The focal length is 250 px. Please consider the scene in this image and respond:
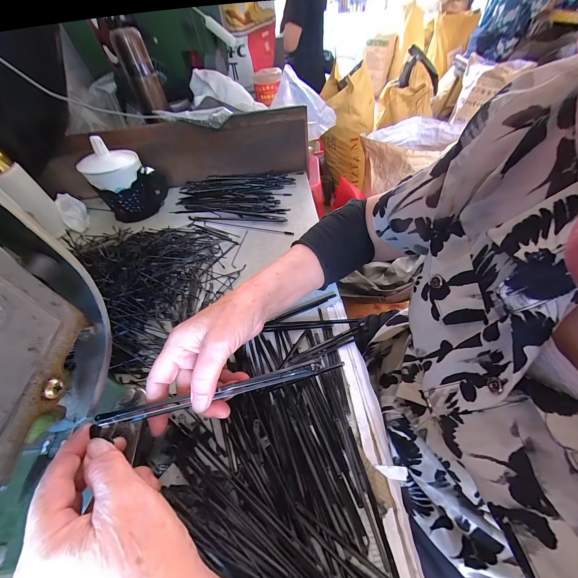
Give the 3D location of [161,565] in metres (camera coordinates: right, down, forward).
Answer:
(-0.062, 0.134, 0.121)

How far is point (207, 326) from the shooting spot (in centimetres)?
21.1

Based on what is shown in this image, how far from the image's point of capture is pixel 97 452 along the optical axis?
0.556ft

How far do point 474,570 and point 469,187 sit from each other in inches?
14.33

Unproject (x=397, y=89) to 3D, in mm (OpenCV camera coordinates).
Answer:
(672, -1237, 1547)

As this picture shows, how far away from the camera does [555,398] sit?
15.1 centimetres

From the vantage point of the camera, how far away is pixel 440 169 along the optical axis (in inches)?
9.45

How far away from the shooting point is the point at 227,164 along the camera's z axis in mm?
519

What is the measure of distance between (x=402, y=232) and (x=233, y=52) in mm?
780

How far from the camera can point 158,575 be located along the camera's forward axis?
118 mm

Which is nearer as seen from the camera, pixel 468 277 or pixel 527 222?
pixel 527 222

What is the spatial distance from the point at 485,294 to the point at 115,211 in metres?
0.566

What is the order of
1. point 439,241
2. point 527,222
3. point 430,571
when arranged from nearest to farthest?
point 527,222 < point 439,241 < point 430,571

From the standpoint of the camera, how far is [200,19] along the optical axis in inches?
22.71

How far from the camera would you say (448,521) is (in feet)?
0.910

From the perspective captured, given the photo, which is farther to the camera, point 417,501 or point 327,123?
point 327,123

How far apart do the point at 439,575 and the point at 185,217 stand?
608 mm

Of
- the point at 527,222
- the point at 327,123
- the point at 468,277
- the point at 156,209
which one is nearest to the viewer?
the point at 527,222

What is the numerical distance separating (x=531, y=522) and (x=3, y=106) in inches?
28.39

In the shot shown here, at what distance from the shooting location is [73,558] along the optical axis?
0.388 ft

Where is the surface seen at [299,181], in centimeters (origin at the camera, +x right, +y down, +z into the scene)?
(2.2, -22.6, 52.4)

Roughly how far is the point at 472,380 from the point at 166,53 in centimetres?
96.5

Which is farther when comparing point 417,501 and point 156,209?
point 156,209
